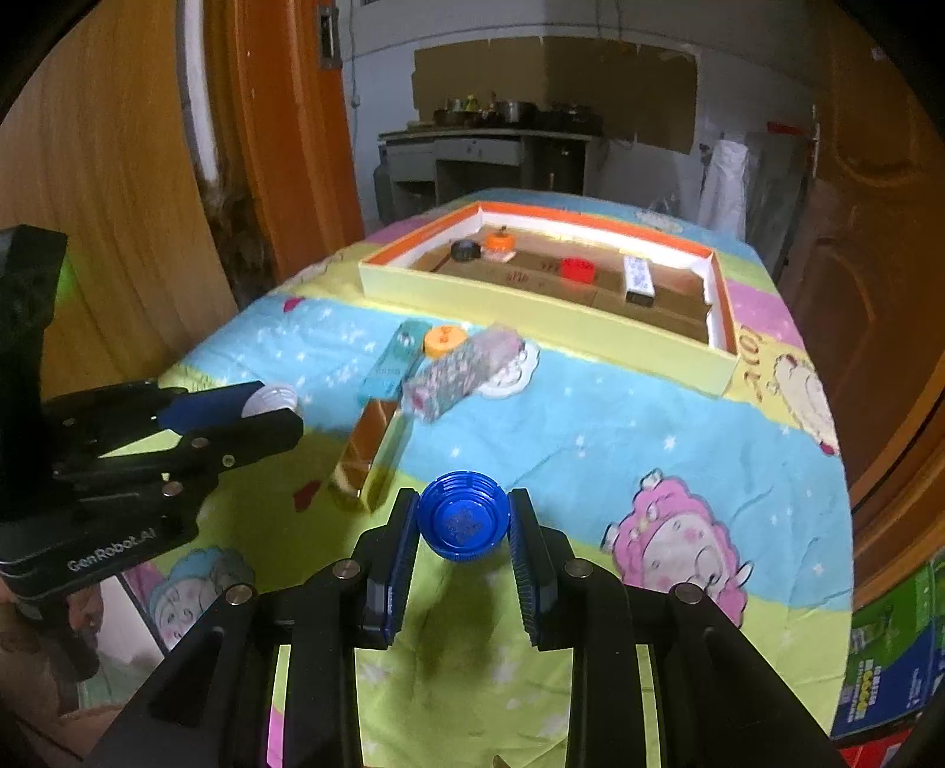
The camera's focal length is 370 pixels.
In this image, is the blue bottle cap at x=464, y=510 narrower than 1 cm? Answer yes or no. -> No.
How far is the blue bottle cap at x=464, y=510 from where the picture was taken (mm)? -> 112
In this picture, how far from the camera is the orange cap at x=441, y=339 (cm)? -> 23.9
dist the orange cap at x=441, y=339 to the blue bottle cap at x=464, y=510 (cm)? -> 14.9
